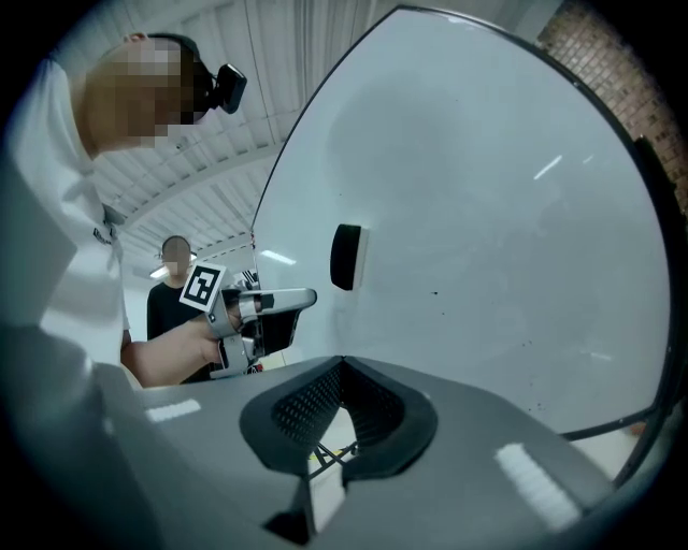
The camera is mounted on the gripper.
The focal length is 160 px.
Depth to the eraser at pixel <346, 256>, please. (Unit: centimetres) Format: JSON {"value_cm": 28.0}
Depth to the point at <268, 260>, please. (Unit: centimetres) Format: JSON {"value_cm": 70.0}
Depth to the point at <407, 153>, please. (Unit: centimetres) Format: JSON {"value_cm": 20.1}
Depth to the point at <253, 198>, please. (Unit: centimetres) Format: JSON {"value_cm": 200.3}
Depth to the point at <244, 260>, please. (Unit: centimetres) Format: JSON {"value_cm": 301.6}
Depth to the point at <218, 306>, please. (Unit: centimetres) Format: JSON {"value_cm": 17.0}
